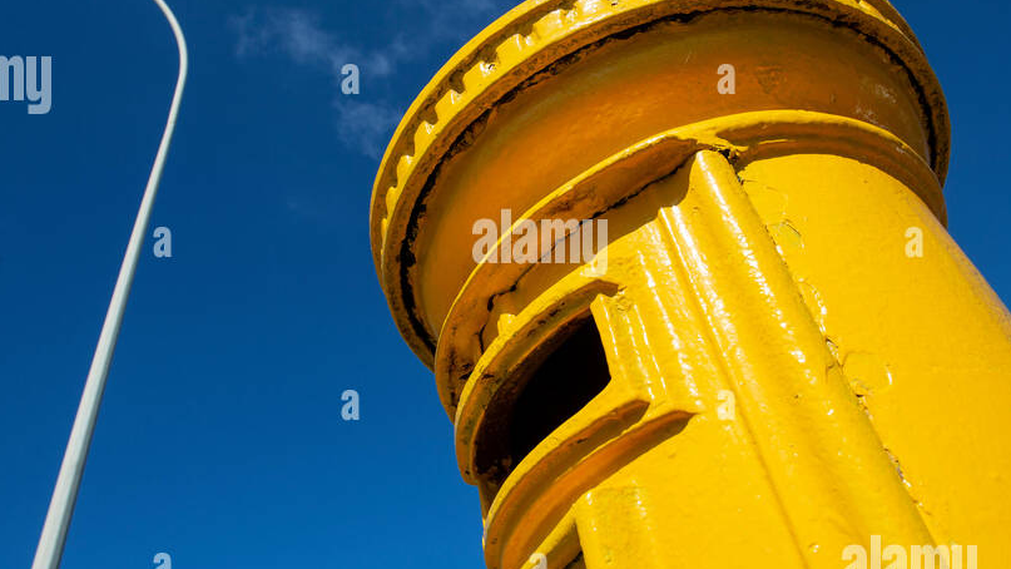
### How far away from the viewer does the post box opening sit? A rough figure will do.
Depth: 97 centimeters.

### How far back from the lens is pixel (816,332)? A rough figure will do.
67 centimeters or so.

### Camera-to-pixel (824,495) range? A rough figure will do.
Somewhere near 61 centimeters.

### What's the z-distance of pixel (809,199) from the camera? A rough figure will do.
I'd estimate 75 centimeters.

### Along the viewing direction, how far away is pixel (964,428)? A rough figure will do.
The camera is 63 centimeters from pixel (964,428).

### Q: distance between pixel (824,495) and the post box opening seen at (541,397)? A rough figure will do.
Best guess: 40 centimeters.

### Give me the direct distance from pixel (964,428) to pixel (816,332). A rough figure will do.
~12 centimeters

